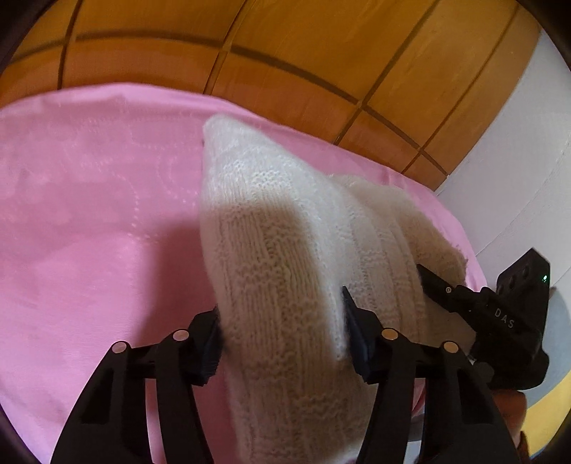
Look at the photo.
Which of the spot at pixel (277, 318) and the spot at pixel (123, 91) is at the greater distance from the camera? The spot at pixel (123, 91)
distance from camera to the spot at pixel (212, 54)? 30.9 centimetres
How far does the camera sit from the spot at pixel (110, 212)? 14.7 centimetres
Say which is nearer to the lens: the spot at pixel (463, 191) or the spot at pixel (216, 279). The spot at pixel (216, 279)
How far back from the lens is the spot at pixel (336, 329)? 8.7 centimetres
